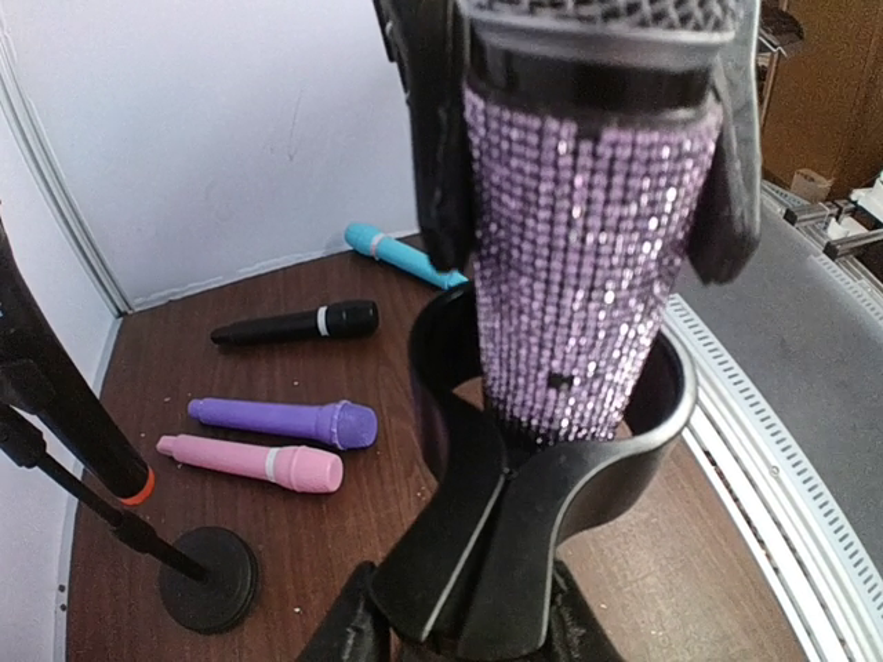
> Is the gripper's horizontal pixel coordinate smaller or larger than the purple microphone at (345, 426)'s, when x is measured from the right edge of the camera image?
Smaller
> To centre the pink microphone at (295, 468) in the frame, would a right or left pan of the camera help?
Left
